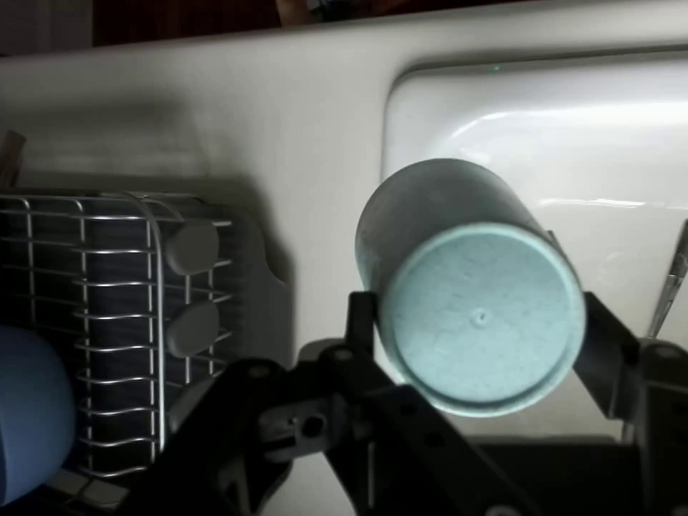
* **viewer distance to the white sink at (458, 100):** 395 millimeters
* **viewer distance to the blue bowl at (21, 415):** 467 millimeters
* **viewer distance to the spot at (672, 431):** 86 millimeters
* **viewer distance to the spot at (44, 298):** 594 millimeters
* **viewer distance to the spot at (61, 26):** 2031 millimeters
* **viewer distance to the spot at (570, 124):** 374 millimeters
* **the blue bowl at (21, 415)–the white sink at (458, 100) distance:** 448 millimeters
* **distance between the spot at (570, 124) and the spot at (672, 431):** 333 millimeters
